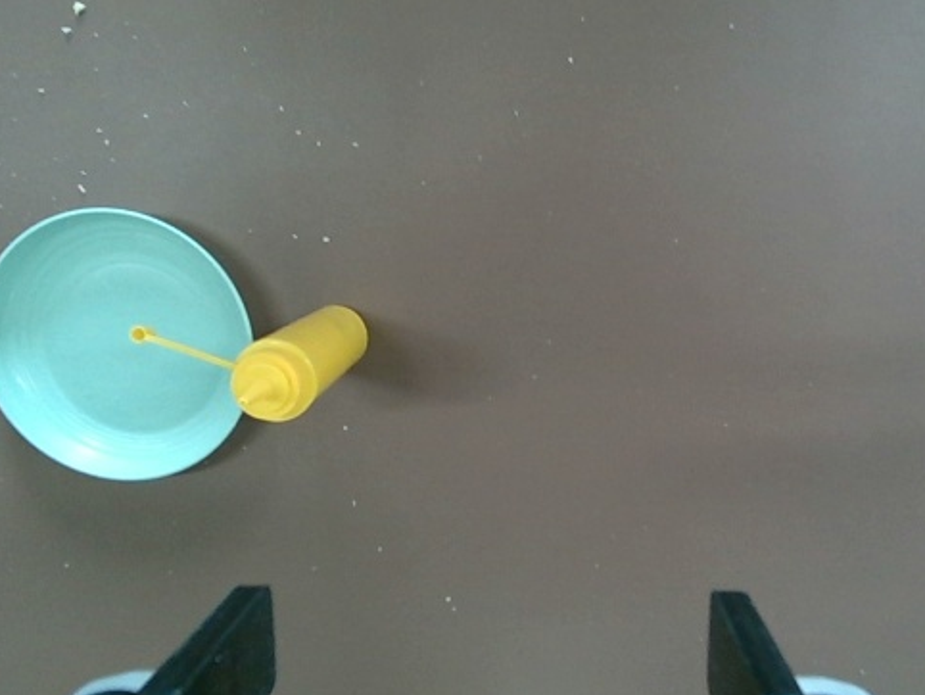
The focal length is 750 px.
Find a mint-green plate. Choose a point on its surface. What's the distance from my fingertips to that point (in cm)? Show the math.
Where the fingertips would meet: at (499, 607), depth ~ 16.4 cm
Mint-green plate: at (114, 342), depth ~ 54.9 cm
Forward = object depth - fingertip depth = 54.9 - 16.4 = 38.5 cm
Right of the fingertips ~ -31.2 cm
Down from the fingertips ~ -5.6 cm
Total distance = sqrt(forward**2 + right**2 + down**2) = sqrt(38.5**2 + (-31.2)**2 + (-5.6)**2) = 49.9 cm
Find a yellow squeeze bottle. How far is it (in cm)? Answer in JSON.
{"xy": [300, 365], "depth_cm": 41.4}
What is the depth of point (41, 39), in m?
0.514
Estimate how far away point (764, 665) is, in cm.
11.8
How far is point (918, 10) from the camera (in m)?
0.512
